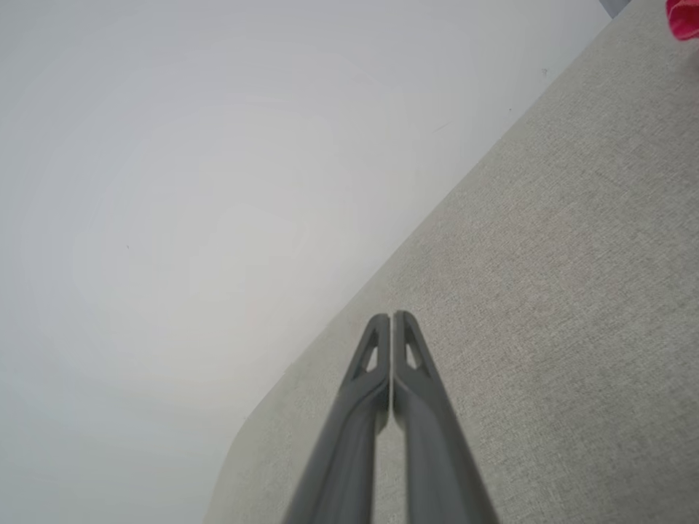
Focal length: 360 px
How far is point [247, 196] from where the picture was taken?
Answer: Approximately 53.5 centimeters
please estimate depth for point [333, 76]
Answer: Approximately 45.7 centimeters
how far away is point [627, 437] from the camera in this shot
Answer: Approximately 14.1 centimeters
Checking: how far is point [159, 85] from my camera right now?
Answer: Approximately 47.2 centimeters
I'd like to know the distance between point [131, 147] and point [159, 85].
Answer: Approximately 9.4 centimeters
